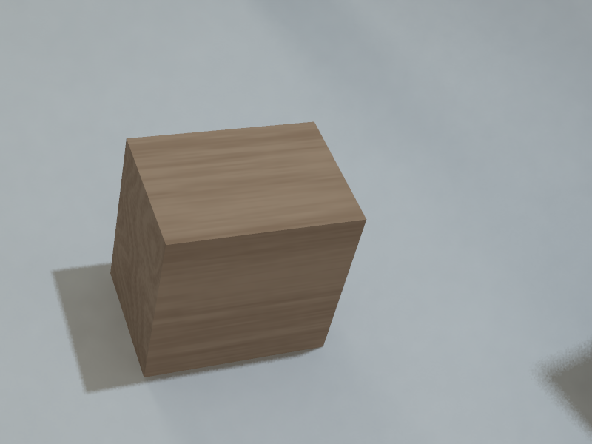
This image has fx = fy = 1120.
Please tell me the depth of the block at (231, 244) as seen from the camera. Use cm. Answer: Roughly 33.5 centimeters
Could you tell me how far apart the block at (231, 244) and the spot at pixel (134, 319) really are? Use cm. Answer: Roughly 5.7 centimeters
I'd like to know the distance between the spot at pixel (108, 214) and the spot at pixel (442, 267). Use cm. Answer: Roughly 12.9 centimeters
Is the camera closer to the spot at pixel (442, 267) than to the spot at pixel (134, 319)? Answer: Nope
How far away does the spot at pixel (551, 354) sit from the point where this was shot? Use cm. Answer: Roughly 41.3 centimeters
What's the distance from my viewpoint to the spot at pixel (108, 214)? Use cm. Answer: Roughly 41.8 centimeters
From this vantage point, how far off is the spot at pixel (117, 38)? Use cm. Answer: Roughly 49.5 centimeters
